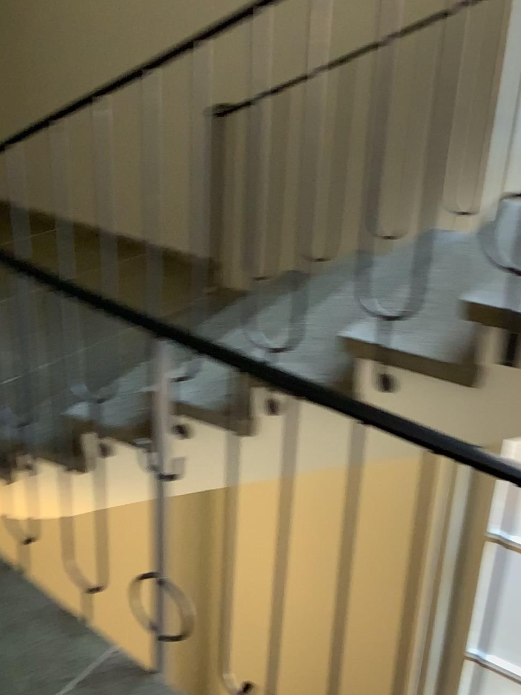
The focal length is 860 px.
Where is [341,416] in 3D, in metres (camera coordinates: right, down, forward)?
(0.21, 0.18, 2.27)

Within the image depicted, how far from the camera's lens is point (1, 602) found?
7.44 feet

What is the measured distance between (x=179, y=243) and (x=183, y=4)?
4.02 feet

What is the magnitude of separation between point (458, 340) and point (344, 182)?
216cm

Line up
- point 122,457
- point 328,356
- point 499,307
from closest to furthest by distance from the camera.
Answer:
1. point 499,307
2. point 328,356
3. point 122,457

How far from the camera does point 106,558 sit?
2448 millimetres

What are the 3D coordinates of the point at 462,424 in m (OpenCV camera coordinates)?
(0.50, 0.19, 2.09)

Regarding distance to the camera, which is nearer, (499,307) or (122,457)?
(499,307)

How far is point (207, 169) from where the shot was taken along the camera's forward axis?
461cm

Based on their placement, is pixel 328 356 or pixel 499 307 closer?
pixel 499 307

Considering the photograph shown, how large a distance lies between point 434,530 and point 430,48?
7.82 ft

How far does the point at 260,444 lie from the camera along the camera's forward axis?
2.41 meters

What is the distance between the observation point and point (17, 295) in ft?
13.7

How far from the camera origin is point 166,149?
15.5 feet

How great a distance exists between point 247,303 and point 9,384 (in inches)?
38.5

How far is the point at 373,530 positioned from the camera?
452cm

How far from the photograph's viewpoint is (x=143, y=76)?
15.3ft

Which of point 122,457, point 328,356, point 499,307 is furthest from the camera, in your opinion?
point 122,457

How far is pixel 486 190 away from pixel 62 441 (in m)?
2.12

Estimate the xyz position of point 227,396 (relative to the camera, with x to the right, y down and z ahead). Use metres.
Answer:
(-0.09, 0.14, 2.48)

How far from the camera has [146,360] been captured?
120 inches

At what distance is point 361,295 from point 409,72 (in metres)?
1.51
